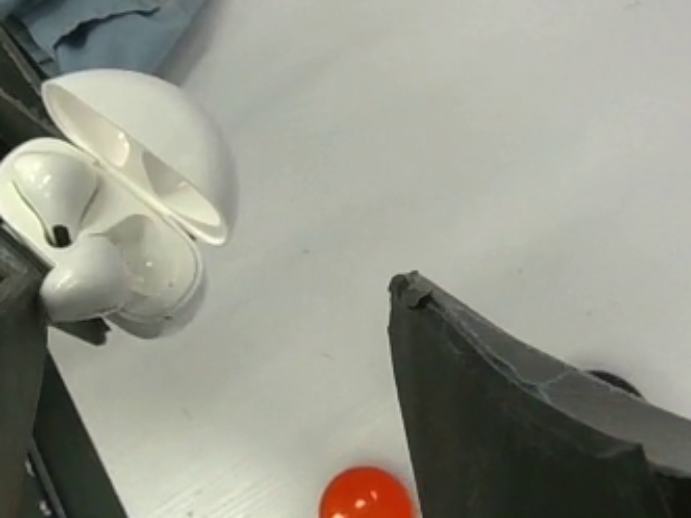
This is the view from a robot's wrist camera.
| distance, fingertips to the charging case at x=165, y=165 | 1 in |
